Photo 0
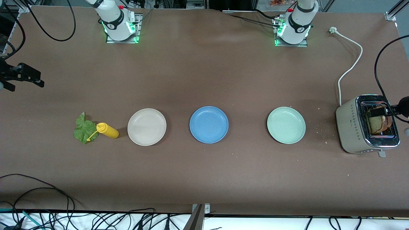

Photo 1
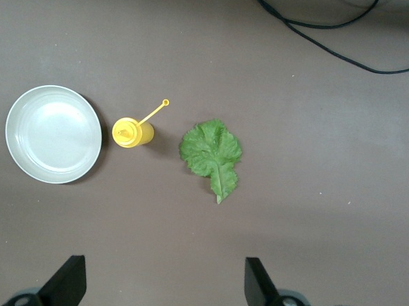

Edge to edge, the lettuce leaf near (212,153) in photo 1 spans 0.143 metres.
